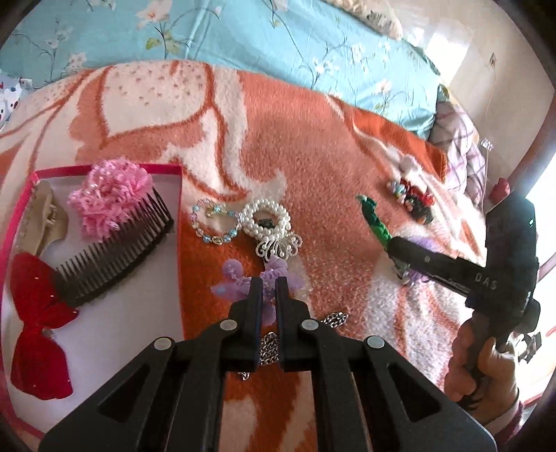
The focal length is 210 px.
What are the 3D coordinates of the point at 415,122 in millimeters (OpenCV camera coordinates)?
(503, -355, 535)

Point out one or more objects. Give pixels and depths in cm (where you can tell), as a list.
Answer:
- pearl bracelet (265, 217)
- lilac flower hair clip (236, 284): 13.5 cm
- silver chain (269, 346)
- red-rimmed box (133, 347): 12.8 cm
- pink flower comb (111, 198): 15.9 cm
- glass bead bracelet (212, 222)

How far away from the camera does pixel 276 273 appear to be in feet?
0.451

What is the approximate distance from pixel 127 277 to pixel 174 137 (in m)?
0.201

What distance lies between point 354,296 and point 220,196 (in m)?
0.199

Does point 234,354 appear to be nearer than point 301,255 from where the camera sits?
Yes

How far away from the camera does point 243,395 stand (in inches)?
5.70

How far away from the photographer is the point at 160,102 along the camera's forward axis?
272 millimetres

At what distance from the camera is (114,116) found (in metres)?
0.233

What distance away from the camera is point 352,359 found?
2.49 inches

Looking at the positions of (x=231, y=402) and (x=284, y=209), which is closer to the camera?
(x=231, y=402)

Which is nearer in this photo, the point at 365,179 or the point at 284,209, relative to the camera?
the point at 284,209

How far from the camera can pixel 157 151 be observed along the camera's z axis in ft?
0.797

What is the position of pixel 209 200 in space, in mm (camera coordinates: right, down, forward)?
(-69, -32, 246)

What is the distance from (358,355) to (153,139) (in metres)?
0.312

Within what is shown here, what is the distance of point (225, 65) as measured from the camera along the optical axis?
1.064ft

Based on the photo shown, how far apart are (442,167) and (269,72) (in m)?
0.650

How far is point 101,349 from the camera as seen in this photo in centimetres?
11.4
